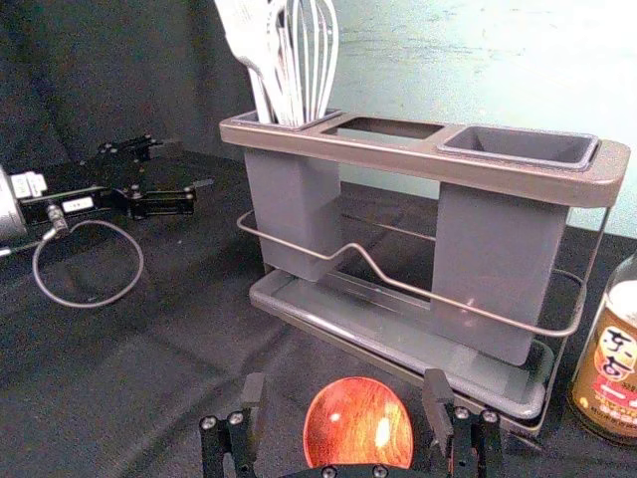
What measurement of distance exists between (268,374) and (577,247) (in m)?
0.330

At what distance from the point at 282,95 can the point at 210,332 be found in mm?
197

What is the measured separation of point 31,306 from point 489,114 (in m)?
0.727

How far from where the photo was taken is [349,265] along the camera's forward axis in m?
0.406

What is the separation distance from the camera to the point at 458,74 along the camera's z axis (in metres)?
0.696

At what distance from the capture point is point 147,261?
42.7 cm

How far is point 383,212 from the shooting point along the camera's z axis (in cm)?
49.0

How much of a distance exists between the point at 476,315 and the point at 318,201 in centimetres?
12.6

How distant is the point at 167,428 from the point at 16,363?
0.161 meters

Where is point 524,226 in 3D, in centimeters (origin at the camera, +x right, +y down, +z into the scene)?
(9.7, -0.6, 18.2)

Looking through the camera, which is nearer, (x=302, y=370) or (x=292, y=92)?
(x=292, y=92)

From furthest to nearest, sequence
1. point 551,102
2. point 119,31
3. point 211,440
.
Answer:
point 119,31 > point 551,102 > point 211,440

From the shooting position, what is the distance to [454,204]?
20.0 centimetres

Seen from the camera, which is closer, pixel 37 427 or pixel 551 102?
pixel 37 427

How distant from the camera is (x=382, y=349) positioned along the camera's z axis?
0.273 m

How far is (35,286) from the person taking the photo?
40.2cm

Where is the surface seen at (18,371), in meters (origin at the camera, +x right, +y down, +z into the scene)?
(-0.238, 0.105, 0.308)

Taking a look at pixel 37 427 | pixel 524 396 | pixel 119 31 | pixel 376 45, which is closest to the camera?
pixel 524 396

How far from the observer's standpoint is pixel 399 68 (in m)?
0.750

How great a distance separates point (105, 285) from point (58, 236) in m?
0.106

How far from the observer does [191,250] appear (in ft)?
1.449

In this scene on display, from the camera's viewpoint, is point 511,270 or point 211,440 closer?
point 211,440

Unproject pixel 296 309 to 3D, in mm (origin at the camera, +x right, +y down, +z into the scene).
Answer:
(-17, 56, 319)
